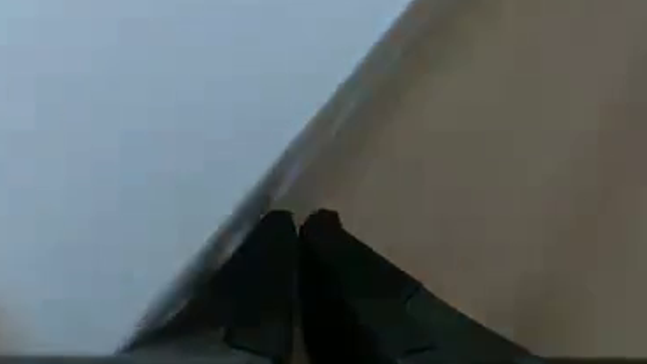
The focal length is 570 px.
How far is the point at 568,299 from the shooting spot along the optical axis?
0.382 feet

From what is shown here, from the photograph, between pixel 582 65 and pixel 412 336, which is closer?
pixel 412 336

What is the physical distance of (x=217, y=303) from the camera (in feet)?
0.227

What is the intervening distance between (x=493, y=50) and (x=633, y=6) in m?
0.032

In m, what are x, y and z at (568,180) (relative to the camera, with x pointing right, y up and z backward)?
(0.048, 0.001, -0.121)

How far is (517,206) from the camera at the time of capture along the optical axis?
0.391 ft

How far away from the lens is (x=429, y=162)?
120 millimetres

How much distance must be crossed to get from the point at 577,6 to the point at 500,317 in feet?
0.225

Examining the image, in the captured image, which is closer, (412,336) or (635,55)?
(412,336)

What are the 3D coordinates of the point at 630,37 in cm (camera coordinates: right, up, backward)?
(6.4, 3.1, -12.9)

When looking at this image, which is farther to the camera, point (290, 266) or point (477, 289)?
point (477, 289)

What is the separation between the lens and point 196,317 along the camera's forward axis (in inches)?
2.57

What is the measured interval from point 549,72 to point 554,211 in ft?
0.096

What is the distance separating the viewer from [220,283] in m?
0.075

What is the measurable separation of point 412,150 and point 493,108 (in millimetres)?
19

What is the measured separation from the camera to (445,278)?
0.115 meters

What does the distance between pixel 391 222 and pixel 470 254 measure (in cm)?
1.6

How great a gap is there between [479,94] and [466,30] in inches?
0.58

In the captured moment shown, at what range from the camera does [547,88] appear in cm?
12.5

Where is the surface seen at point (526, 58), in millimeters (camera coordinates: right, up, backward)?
(42, 26, -126)

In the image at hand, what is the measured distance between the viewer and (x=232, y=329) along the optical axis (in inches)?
2.49
